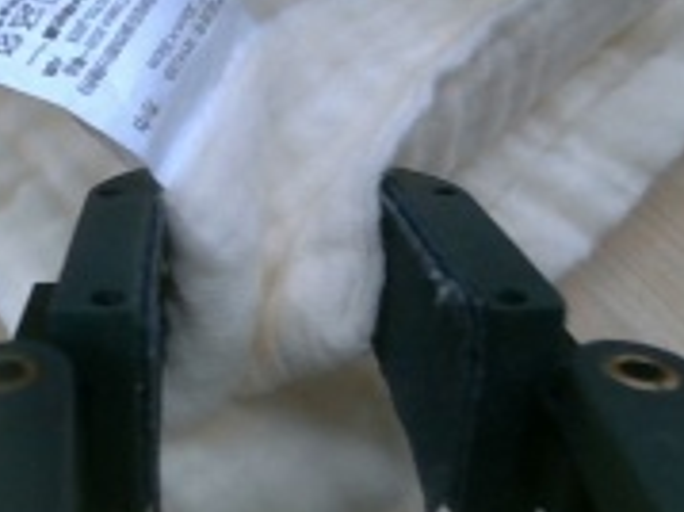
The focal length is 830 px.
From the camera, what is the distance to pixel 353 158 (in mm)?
102

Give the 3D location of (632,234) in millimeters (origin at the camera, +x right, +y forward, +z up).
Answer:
(43, 135, 4)

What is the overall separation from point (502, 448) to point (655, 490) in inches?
0.72

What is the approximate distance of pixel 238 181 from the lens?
3.93 inches

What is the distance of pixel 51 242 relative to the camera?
113mm

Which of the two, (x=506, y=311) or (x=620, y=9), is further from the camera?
(x=620, y=9)

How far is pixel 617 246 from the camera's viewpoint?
0.134m

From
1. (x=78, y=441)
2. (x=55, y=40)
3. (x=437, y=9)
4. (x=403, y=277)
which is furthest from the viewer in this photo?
(x=437, y=9)

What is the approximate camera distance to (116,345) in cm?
7.0

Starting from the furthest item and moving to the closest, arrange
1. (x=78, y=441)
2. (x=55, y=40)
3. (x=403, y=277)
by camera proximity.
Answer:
(x=55, y=40) > (x=403, y=277) > (x=78, y=441)

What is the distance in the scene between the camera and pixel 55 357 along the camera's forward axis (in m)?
0.068

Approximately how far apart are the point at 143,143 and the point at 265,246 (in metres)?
0.022

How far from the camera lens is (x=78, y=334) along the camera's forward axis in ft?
0.229

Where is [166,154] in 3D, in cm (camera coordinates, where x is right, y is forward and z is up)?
(-2.3, 10.5, 1.3)

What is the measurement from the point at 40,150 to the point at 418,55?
58 mm

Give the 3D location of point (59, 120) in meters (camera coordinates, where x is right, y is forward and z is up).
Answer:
(-0.044, 0.124, 0.021)

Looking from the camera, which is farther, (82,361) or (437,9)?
(437,9)

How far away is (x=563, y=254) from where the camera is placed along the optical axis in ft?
0.401

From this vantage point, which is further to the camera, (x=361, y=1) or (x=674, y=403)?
(x=361, y=1)

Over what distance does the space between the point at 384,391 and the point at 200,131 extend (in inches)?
1.61

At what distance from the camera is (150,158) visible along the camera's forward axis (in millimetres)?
104
